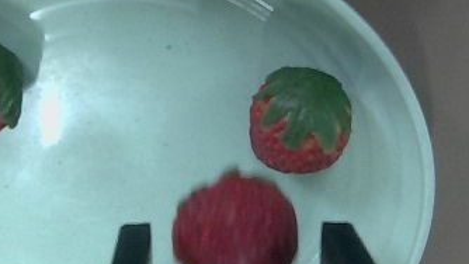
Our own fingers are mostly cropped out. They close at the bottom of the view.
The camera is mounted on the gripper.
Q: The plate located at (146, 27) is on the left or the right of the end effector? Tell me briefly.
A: Left.
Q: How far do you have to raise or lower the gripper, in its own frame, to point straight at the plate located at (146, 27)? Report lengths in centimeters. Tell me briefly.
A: Shift 5.1 cm up.
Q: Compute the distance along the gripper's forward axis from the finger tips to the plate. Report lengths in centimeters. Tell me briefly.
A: Around 4.6 cm to go.
